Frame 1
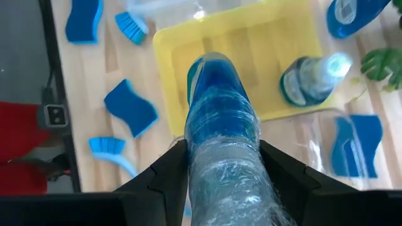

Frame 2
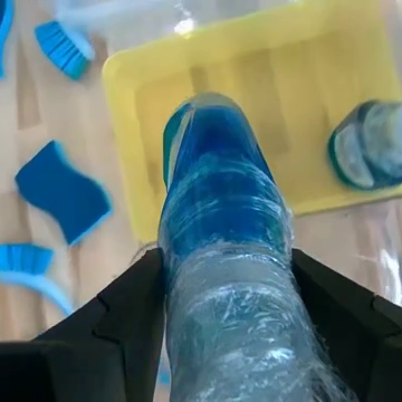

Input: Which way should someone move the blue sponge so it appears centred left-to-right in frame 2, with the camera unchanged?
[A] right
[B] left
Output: A
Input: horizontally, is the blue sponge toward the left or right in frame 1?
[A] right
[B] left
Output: B
